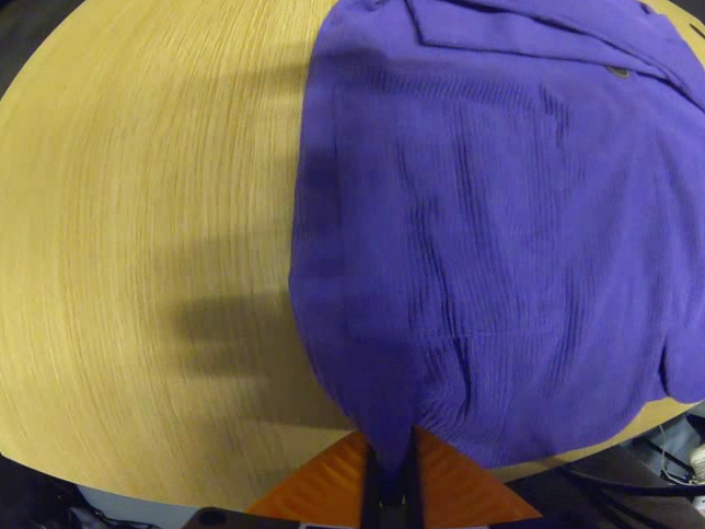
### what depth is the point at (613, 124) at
About 17 cm from the camera.

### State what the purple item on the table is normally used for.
wearing as clothing

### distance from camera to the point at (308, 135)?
Close to 17 cm.

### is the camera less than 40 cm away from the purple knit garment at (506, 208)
yep

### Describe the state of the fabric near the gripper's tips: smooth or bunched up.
bunched up

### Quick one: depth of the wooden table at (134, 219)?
That's 17 cm.

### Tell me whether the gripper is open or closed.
The gripper looks closed, with its orange fingers pinched together on the fabric.

